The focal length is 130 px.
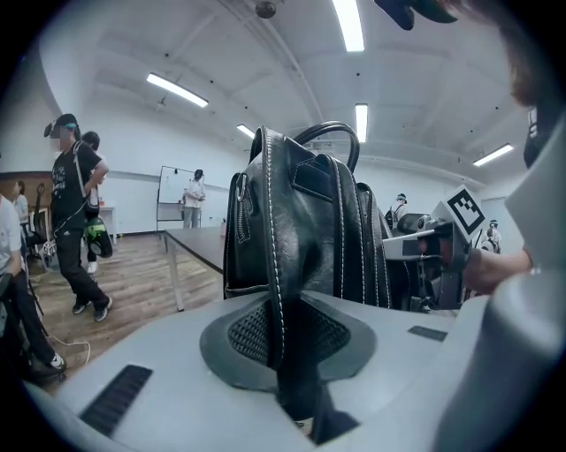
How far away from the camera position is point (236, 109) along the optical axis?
255.6cm

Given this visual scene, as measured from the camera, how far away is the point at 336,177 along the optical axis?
13.4cm

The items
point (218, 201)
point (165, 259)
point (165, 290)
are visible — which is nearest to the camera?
point (165, 290)

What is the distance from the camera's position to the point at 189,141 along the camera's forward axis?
2777 millimetres

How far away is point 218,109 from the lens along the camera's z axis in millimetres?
2495

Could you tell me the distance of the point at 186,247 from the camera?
0.578 m

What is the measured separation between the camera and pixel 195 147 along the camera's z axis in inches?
117.18

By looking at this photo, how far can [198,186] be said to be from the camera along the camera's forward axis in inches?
109.09

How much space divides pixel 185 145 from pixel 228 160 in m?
1.507

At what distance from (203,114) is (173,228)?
3072mm

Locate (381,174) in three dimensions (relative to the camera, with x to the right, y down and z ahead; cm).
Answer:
(281.4, -145.1, 317.3)

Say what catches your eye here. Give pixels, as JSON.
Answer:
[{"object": "backpack strap", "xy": [276, 309]}]

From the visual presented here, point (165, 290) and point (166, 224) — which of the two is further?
point (166, 224)

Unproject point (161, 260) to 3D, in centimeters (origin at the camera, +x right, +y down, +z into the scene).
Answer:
(-195.9, 58.2, 167.0)

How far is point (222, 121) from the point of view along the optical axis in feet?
9.695

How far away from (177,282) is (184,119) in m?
3.942

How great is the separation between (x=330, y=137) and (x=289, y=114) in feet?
4.646

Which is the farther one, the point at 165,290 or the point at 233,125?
the point at 233,125
